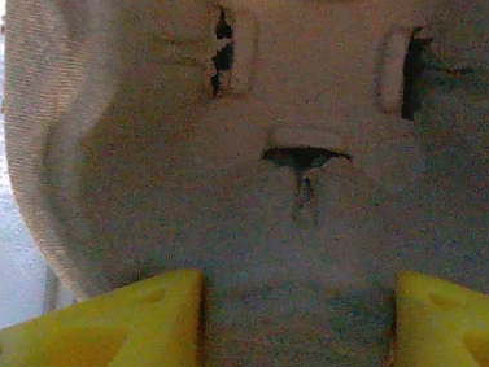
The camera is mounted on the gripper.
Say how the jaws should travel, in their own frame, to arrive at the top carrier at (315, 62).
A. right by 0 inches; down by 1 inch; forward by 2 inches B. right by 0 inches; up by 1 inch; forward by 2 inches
B.
